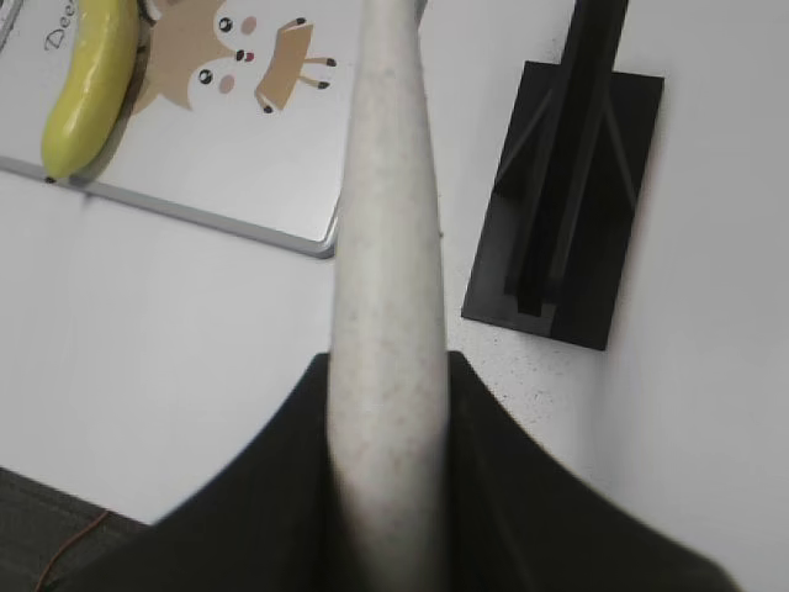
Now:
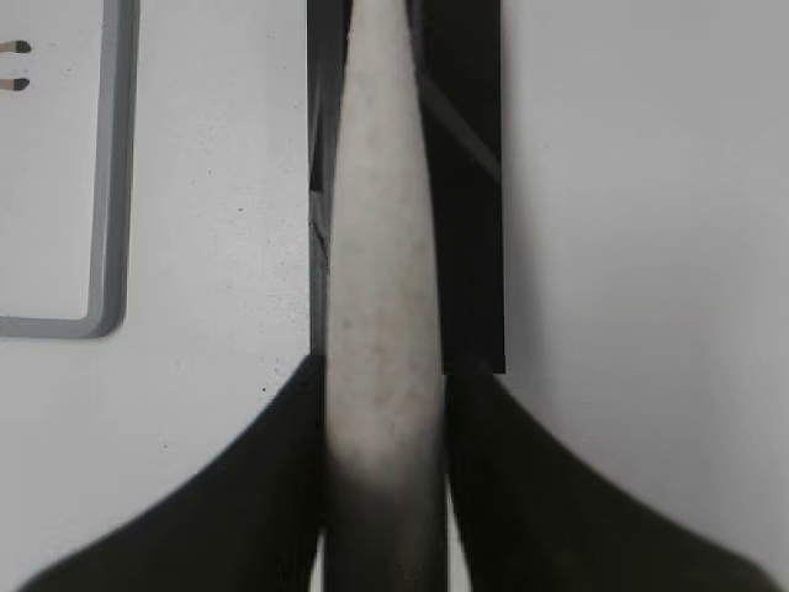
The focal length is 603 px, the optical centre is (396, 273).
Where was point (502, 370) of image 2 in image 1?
[602, 348]
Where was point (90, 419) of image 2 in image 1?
[302, 313]
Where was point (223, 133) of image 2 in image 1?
[442, 143]
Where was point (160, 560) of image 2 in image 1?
on the gripper
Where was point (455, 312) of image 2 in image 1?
[580, 297]
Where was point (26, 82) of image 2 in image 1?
[325, 86]
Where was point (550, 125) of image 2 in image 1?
[682, 181]
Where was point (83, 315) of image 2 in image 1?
[321, 239]
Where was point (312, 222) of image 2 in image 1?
[489, 213]
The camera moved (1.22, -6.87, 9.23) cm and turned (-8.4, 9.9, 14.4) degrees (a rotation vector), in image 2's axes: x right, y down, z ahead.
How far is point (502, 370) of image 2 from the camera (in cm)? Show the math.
Same point in image 1: (602, 348)
Lens distortion: small
With the camera's turn undone = (602, 348) rotated by (8.4, -9.9, -14.4) degrees = (492, 220)
Shift in y = 220 − 370 = -150 px
Pixels from centre = 220 − 273 = -53 px
Depth = (focal length × move down − pixels from centre × move ahead) / shift = (603 × (-6.87) − (-53) × 9.23) / (-150) = (-4142.61 − (-489.19)) / (-150) = -3653.42 / (-150) = 24.4 cm
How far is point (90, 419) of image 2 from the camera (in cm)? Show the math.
Same point in image 1: (302, 313)
Lens distortion: small
With the camera's turn undone = (302, 313) rotated by (8.4, -9.9, -14.4) degrees = (195, 261)
Shift in y = 261 − 419 = -158 px
Pixels from centre = 261 − 273 = -12 px
Depth = (focal length × move down − pixels from centre × move ahead) / shift = (603 × (-6.87) − (-12) × 9.23) / (-158) = (-4142.61 − (-110.76)) / (-158) = -4031.85 / (-158) = 25.5 cm
